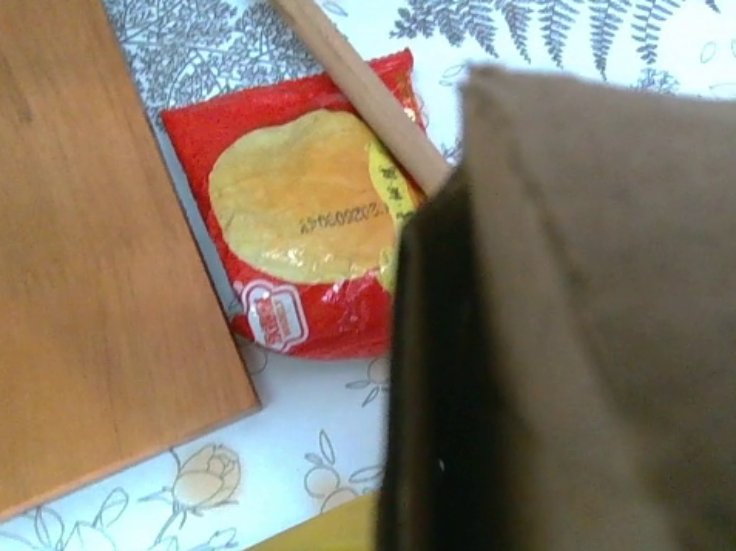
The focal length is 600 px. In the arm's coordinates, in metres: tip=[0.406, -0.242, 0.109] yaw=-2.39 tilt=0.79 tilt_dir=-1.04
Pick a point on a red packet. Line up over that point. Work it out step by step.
Red packet: pixel (307, 226)
Going straight down, the gripper lands at: (383, 494)
Offset right in the picture: about -0.024 m
Offset up in the picture: about 0.072 m
Picture right, in the arm's axes = (cos(yaw), sin(yaw)) = (cos(-2.39), sin(-2.39)) = (-0.731, -0.683)
Picture up, in the arm's axes = (-sin(yaw), cos(yaw)) = (0.683, -0.731)
Move = offset right * picture right + offset up * picture up = -0.024 * (-0.731, -0.683) + 0.072 * (0.683, -0.731) = (0.067, -0.036) m
Target = tip + move = (0.406, -0.242) + (0.067, -0.036) = (0.473, -0.278) m
Distance to move = sqrt(0.067^2 + (-0.036)^2) = 0.076 m
Already lined up (within 0.02 m)? 0.076 >= 0.02, so no
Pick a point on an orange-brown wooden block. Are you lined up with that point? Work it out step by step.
Orange-brown wooden block: pixel (48, 226)
Going straight down, the gripper lands at: (383, 494)
Offset right in the picture: about -0.094 m
Offset up in the picture: about 0.071 m
Picture right, in the arm's axes = (cos(yaw), sin(yaw)) = (cos(-2.39), sin(-2.39)) = (-0.731, -0.683)
Picture up, in the arm's axes = (-sin(yaw), cos(yaw)) = (0.683, -0.731)
Move = offset right * picture right + offset up * picture up = -0.094 * (-0.731, -0.683) + 0.071 * (0.683, -0.731) = (0.117, 0.012) m
Target = tip + move = (0.406, -0.242) + (0.117, 0.012) = (0.523, -0.230) m
Distance to move = sqrt(0.117^2 + 0.012^2) = 0.118 m
Lined up (within 0.02 m)? 0.118 >= 0.02, so no
